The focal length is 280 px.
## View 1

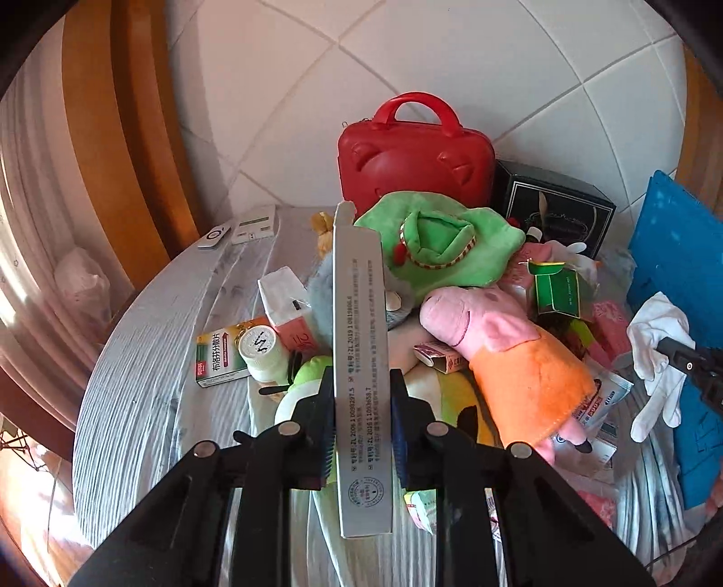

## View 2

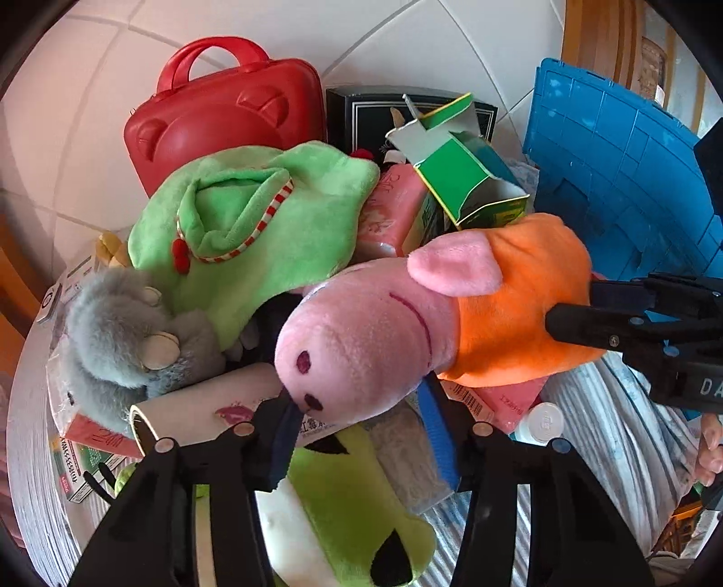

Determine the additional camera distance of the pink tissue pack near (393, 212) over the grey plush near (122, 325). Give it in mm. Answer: ~84 millimeters
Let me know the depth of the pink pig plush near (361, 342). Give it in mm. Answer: ~87 millimeters
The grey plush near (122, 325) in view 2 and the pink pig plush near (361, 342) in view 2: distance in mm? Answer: ~117 millimeters
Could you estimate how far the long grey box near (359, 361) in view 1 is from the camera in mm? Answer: ~106 millimeters
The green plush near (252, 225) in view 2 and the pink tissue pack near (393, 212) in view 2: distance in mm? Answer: ~96 millimeters
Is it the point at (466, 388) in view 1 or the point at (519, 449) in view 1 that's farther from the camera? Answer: the point at (466, 388) in view 1
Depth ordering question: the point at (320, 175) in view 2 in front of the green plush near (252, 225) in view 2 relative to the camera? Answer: no
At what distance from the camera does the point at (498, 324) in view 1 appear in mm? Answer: ~210 millimeters
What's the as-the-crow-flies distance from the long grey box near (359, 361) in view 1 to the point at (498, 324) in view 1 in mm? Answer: ~154 millimeters
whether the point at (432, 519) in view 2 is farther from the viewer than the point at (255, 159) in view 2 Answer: no
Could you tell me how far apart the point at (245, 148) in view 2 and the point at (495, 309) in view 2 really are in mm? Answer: ~264 millimeters
